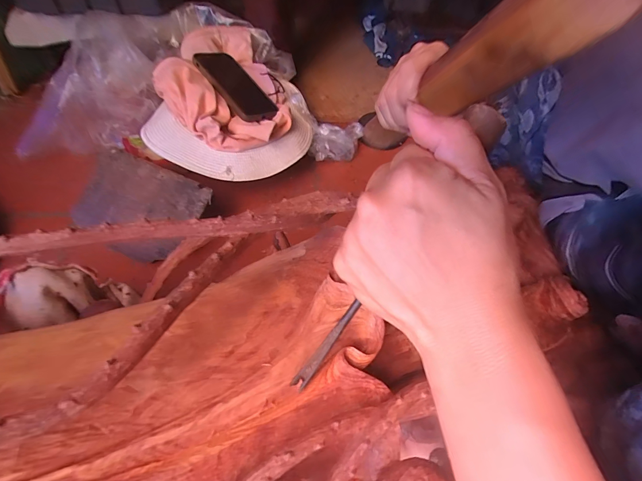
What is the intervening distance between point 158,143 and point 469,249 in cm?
52.8

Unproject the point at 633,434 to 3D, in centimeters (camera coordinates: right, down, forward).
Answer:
(13.2, 8.2, 14.1)

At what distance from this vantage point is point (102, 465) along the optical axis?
14.4cm

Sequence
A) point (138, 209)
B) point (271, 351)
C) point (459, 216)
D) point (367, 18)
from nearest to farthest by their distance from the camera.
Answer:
point (459, 216) < point (271, 351) < point (138, 209) < point (367, 18)

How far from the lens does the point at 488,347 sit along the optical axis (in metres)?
0.134

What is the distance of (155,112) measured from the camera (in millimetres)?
606

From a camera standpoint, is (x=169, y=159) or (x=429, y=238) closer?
(x=429, y=238)

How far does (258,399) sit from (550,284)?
0.724 feet

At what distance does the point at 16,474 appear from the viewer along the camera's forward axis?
131 mm

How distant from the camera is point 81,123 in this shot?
59.5cm

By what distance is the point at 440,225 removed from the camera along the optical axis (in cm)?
14.1

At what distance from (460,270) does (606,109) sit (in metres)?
0.173

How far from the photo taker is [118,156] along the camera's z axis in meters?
0.513

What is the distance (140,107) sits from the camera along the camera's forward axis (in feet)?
1.984

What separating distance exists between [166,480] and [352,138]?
0.638 m

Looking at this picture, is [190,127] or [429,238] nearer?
[429,238]

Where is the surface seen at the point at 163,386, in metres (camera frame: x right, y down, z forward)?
(-0.080, 0.074, 0.169)

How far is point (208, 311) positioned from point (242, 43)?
60.4 cm

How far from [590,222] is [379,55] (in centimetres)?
83.3

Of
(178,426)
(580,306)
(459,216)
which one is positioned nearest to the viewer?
(459,216)

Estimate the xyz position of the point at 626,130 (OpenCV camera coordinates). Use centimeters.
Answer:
(17.8, -6.4, 19.3)

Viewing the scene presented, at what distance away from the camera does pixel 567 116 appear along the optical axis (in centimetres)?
24.2
